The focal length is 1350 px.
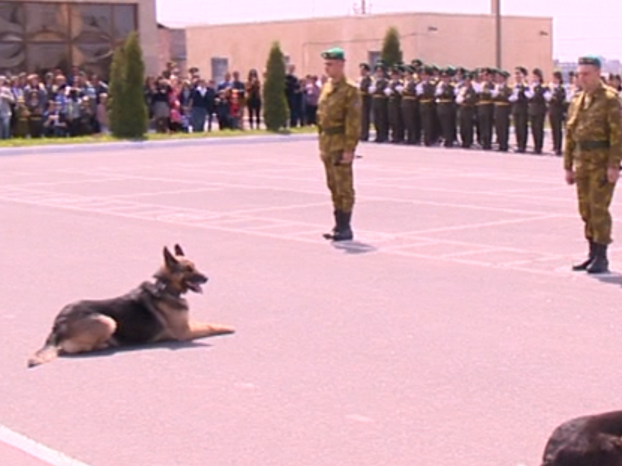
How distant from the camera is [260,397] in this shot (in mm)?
7354

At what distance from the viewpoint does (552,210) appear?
16803mm

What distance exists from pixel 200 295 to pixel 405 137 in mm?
22234

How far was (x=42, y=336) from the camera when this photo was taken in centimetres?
932

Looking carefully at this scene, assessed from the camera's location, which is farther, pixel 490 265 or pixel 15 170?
pixel 15 170

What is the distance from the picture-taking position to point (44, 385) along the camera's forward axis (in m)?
7.82

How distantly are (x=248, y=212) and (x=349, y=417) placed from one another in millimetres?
10497

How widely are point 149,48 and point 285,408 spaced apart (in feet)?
119

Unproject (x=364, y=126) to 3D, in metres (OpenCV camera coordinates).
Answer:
(1.32, -2.61, 33.01)

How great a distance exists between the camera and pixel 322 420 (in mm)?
6840

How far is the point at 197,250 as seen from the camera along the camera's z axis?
13515mm

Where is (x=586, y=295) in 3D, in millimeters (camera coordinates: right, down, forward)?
(2145, 491, 10390)

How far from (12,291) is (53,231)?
439 centimetres

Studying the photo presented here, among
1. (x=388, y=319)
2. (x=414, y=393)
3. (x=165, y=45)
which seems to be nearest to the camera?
(x=414, y=393)

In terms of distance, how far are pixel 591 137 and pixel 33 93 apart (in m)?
24.6

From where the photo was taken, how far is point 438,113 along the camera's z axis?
30678 mm

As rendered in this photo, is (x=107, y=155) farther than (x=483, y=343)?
Yes

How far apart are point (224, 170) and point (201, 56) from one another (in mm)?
34269

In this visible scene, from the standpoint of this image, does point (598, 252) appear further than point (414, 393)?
Yes

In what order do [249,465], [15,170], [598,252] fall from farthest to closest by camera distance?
[15,170] → [598,252] → [249,465]

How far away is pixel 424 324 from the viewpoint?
30.6 feet

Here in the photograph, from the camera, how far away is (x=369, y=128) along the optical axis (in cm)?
3444

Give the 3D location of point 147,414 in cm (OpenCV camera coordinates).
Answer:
(-85, 94, 708)
